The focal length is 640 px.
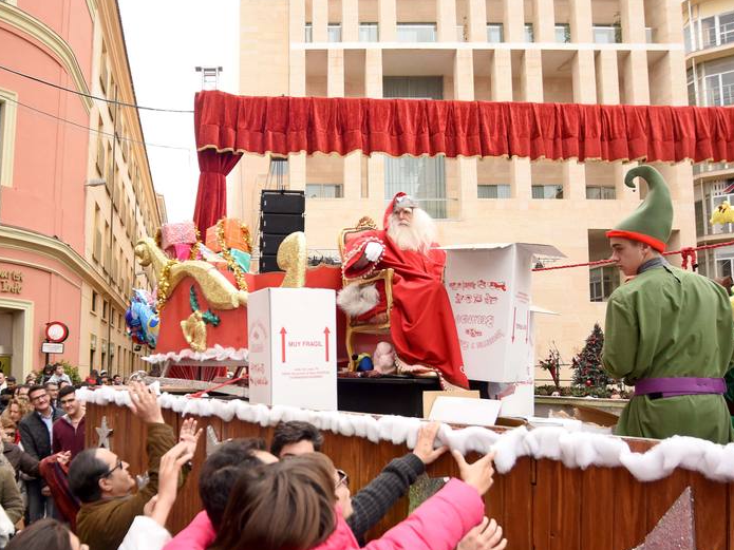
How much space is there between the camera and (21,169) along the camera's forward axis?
13.3m

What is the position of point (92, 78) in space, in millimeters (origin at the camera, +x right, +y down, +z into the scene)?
(-7962, -5668, 17847)

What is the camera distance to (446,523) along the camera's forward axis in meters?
1.71

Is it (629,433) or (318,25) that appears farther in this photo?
(318,25)

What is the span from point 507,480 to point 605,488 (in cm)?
32

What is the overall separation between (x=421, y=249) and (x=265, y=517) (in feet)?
13.5

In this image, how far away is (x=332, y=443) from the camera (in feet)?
9.75

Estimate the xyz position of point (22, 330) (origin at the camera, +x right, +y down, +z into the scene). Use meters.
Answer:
(-7.46, 1.19, 12.73)

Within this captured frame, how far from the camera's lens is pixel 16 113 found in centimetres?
1311

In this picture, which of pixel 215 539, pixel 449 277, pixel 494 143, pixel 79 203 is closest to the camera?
pixel 215 539

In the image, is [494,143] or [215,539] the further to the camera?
[494,143]

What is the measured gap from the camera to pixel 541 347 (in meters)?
24.3

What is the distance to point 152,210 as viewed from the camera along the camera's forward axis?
39871 mm

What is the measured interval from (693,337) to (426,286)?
88.1 inches

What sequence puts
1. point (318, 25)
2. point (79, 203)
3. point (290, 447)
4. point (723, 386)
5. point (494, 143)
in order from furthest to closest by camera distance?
point (318, 25)
point (79, 203)
point (494, 143)
point (723, 386)
point (290, 447)

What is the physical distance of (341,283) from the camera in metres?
5.46

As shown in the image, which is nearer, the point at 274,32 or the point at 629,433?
the point at 629,433

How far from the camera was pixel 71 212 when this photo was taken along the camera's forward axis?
15.6 m

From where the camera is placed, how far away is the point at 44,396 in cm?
619

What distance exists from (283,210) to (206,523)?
8.05 m

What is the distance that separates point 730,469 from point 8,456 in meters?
5.48

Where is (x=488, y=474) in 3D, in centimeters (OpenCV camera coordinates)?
(37, 64, 207)

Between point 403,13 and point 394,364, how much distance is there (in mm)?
25264
